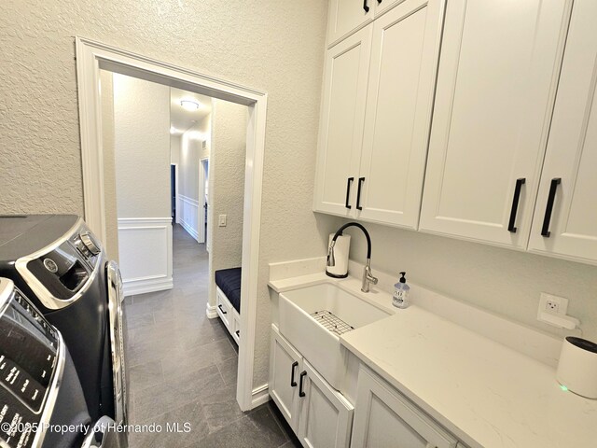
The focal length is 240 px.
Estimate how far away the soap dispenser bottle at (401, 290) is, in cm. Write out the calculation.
Endpoints: (403, 271), (399, 308)
Real size ≈ 20.0 cm
Size in the image = √((403 - 399)² + (308 - 271)²) = 37 px
Depth = focal length × real size / size in the image = 240 × 20.0 / 37 = 129.7 cm
